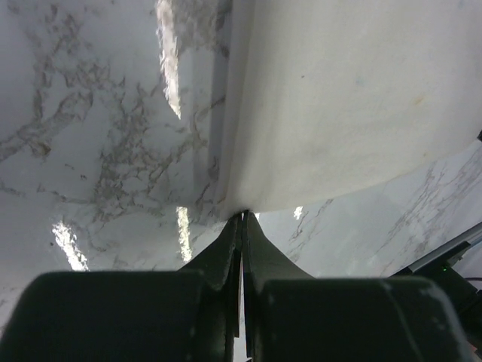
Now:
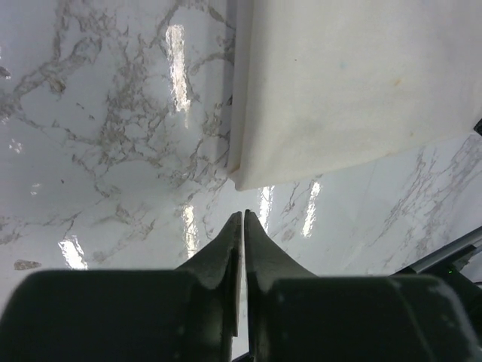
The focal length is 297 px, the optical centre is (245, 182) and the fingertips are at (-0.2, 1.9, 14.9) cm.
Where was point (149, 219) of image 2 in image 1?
[150, 265]
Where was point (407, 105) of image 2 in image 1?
[425, 125]
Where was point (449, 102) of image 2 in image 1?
[469, 117]
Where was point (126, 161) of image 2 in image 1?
[125, 215]
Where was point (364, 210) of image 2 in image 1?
[369, 226]
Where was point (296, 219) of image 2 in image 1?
[302, 244]
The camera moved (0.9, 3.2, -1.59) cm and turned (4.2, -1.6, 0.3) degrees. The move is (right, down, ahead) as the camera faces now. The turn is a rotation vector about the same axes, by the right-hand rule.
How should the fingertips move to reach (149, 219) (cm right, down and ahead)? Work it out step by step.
Match in image 1: (150, 265)
Lens distortion: small
With the camera's turn undone = (150, 265) rotated by (-4.2, 1.6, -0.3) degrees = (157, 289)
Disparity in y = 289 − 219 = 70 px
Pixels from centre = 289 − 182 = 107 px
Depth = (focal length × move down − pixels from centre × move ahead) / disparity = (297 × 3.2 − 107 × (-1.59)) / 70 = (950.4 − (-170.13)) / 70 = 1120.53 / 70 = 16.0 cm
Right of the camera = (x − centre x) × depth / focal length = (149 − 245) × 16.0 / 297 = -5.2 cm
Down from the camera = (y − centre y) × depth / focal length = (219 − 182) × 16.0 / 297 = 2.0 cm
Offset = (right, down, depth) − fingertips = (-5.2, 2.0, 16.0) − (-0.2, 1.9, 14.9) = (-5.0, 0.1, 1.1) cm
Between the fingers? no
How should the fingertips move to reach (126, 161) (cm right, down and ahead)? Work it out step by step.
Match in image 1: (125, 215)
Lens distortion: small
With the camera's turn undone = (125, 215) rotated by (-4.2, 1.6, -0.3) degrees = (134, 237)
Disparity in y = 237 − 161 = 76 px
Pixels from centre = 237 − 182 = 55 px
Depth = (focal length × move down − pixels from centre × move ahead) / disparity = (297 × 3.2 − 55 × (-1.59)) / 76 = (950.4 − (-87.45)) / 76 = 1037.85 / 76 = 13.7 cm
Right of the camera = (x − centre x) × depth / focal length = (126 − 245) × 13.7 / 297 = -5.5 cm
Down from the camera = (y − centre y) × depth / focal length = (161 − 182) × 13.7 / 297 = -1.0 cm
Offset = (right, down, depth) − fingertips = (-5.5, -1.0, 13.7) − (-0.2, 1.9, 14.9) = (-5.3, -2.9, -1.2) cm
Between the fingers? no
